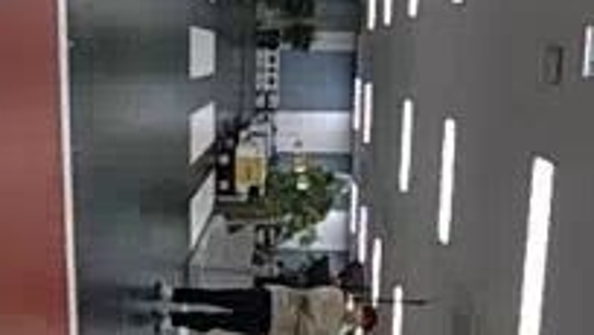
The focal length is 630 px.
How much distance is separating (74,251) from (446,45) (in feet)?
15.81

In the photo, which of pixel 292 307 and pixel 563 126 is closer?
pixel 563 126

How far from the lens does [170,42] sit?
5.65 metres

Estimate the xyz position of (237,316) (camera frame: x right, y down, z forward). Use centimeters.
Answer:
(-52.1, 126.7, 540.8)

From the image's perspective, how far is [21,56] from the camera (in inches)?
100.08

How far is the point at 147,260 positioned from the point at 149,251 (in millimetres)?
152

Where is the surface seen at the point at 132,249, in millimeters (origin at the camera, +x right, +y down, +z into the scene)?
(-1195, 589, 4499)

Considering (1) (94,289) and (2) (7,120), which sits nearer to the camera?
(2) (7,120)

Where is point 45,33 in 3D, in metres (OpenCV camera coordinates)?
(-1.147, -0.610, 2.765)

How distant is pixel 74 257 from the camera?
10.813ft

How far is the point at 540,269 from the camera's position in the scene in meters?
4.22

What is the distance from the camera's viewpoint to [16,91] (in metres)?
2.49

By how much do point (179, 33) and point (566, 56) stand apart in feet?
11.71

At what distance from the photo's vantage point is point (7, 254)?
2.48 metres

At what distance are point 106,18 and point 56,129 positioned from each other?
3.415ft

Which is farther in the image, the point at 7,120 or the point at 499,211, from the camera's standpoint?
the point at 499,211

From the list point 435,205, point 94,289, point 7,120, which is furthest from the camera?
point 435,205

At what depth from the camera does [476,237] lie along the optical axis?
5.73 metres

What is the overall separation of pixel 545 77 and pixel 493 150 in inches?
50.59

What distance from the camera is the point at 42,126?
278.5cm

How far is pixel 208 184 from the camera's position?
8.21 meters

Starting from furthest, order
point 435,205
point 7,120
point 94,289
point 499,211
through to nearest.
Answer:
point 435,205 → point 499,211 → point 94,289 → point 7,120

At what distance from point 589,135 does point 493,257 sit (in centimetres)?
189.0
